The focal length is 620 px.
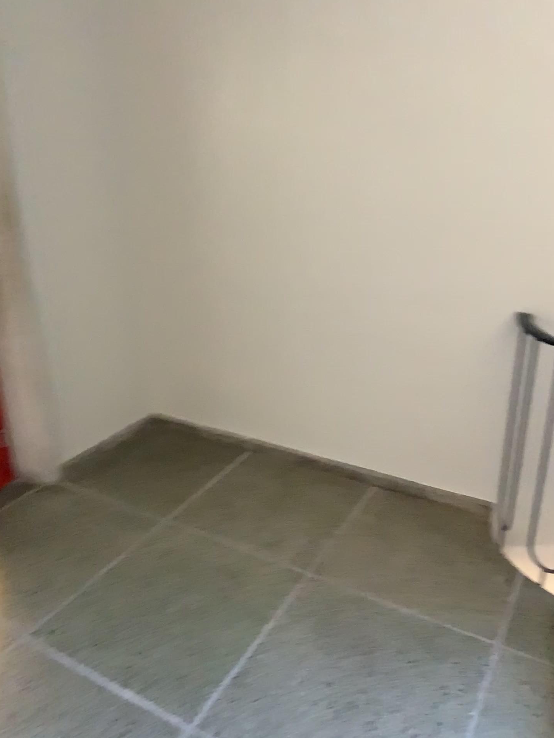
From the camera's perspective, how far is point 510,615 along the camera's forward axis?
2078 millimetres

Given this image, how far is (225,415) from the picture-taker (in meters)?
3.15

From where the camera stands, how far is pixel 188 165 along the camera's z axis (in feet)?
9.08

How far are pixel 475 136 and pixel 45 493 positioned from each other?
231cm

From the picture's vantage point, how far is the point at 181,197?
2.84 m

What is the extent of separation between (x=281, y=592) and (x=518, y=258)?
147 cm

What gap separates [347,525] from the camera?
8.40 ft

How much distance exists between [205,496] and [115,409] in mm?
813

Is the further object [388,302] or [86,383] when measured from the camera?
[86,383]

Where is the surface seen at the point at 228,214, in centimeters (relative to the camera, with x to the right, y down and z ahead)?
(-22, -69, 275)

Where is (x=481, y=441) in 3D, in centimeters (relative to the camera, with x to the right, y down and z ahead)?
(83, 30, 253)

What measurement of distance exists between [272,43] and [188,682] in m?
2.29

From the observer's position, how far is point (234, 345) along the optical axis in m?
2.98

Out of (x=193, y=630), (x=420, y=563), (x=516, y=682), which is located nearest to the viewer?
(x=516, y=682)

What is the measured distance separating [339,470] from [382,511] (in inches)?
13.1

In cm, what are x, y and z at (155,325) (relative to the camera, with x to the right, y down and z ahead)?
(-63, -23, 319)

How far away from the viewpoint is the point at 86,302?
296 cm

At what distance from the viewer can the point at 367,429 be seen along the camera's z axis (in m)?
2.78

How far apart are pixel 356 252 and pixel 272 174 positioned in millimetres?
491

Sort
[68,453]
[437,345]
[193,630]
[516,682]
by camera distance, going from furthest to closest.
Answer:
[68,453], [437,345], [193,630], [516,682]

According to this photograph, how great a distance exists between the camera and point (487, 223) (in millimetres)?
2233

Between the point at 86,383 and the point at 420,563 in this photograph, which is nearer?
the point at 420,563

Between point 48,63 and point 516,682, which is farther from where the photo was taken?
point 48,63
